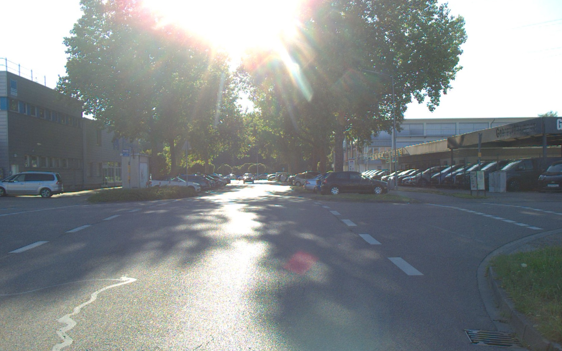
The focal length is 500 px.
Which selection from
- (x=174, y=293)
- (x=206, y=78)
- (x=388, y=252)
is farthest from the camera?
(x=206, y=78)

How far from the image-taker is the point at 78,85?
38983 millimetres

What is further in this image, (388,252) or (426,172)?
(426,172)

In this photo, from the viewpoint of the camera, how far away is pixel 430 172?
137 feet

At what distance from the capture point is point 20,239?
11742 millimetres

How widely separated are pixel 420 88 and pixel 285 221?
25645 millimetres

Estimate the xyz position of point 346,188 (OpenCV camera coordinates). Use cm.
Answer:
(383, 73, 2927)

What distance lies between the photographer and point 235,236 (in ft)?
38.1

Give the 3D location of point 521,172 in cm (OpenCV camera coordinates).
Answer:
(1418, -16, 2953)

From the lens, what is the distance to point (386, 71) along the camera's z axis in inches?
1541

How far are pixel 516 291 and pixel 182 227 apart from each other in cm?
927

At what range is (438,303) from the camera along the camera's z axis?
6.18 metres

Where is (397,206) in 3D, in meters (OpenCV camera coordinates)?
(4.69, 1.21, 20.26)

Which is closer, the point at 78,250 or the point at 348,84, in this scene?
the point at 78,250

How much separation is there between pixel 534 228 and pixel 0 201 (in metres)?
30.5

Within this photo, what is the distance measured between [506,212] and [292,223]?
25.5 feet

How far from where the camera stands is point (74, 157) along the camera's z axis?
49.7 m

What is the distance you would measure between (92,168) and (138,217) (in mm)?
40651

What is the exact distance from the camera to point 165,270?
7833 mm

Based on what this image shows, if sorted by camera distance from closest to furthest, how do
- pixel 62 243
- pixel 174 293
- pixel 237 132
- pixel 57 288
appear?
pixel 174 293
pixel 57 288
pixel 62 243
pixel 237 132

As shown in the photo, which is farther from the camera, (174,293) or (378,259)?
(378,259)

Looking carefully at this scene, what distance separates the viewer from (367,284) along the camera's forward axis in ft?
23.3

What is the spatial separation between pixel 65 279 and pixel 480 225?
34.6 feet
